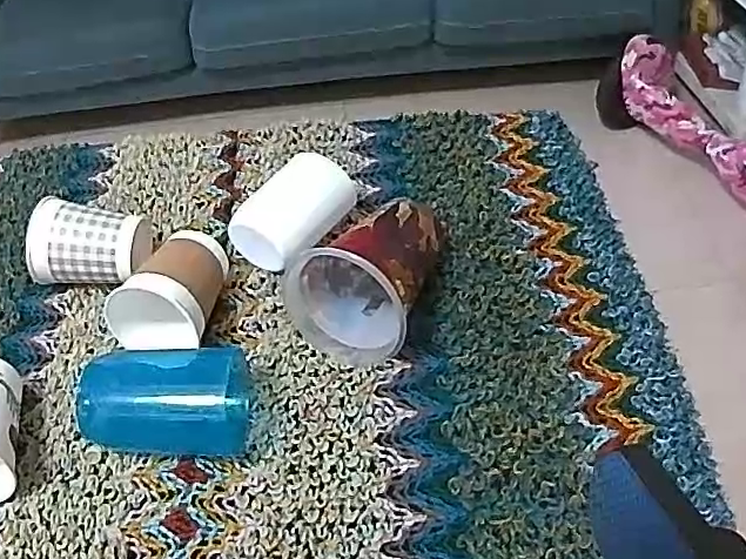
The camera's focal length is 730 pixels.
**Question:** Along the camera's axes, how far is it from the blue cup at 173,403 to the white paper cup at 296,207 in each of left/right, up/down and forward/back? (in meters)
**Answer:** 0.073 meters right, then 0.121 meters up, then 0.117 meters forward

**Question:** Quick check: is the blue cup at 173,403 too wide for fingers that open to 0.05 meters?
**Answer:** Yes

